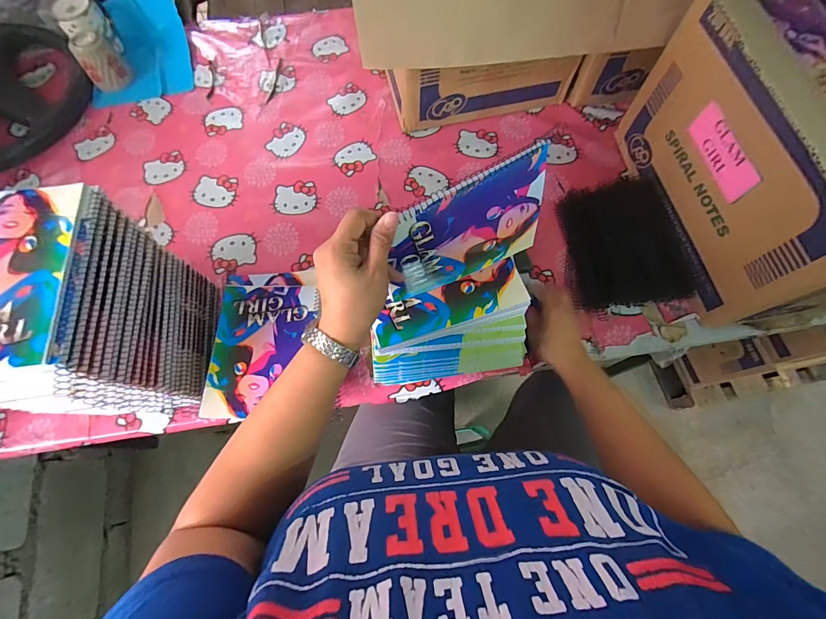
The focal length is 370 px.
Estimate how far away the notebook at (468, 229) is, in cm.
41.4
